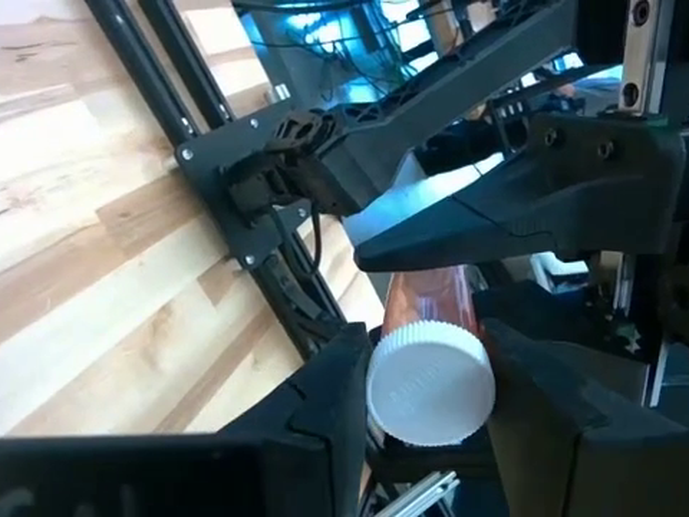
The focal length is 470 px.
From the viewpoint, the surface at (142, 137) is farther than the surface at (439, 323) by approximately 31.3 centimetres.
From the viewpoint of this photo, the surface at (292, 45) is 206.2 centimetres away.
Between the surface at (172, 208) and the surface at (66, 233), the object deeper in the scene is the surface at (172, 208).
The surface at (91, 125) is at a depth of 36.7 centimetres.
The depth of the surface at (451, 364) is 8.7 centimetres.
